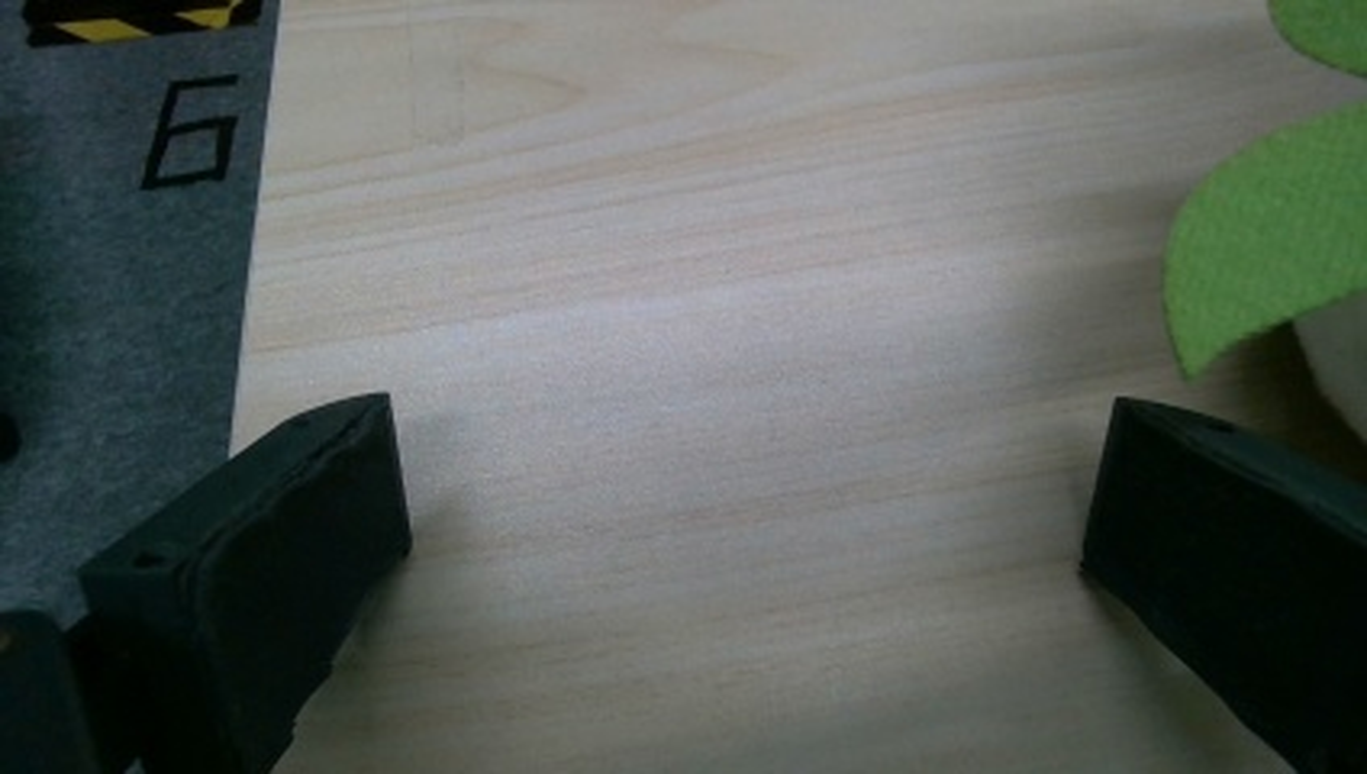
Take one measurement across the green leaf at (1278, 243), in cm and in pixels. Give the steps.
Physical size ≈ 1.8 cm
Opposite edges: (1235, 157), (1310, 307)
Size in the image = √((1310 - 1235)² + (307 - 157)²) = 168 px
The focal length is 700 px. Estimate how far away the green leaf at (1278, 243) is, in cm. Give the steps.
Depth = focal length × physical size / size in the image = 700 × 1.8 / 168 = 7.5 cm
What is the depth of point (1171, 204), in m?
0.12
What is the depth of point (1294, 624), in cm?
6.2
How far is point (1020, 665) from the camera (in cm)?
8.9
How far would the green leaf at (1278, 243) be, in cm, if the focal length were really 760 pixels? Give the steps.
Depth = focal length × physical size / size in the image = 760 × 1.8 / 168 = 8.1 cm
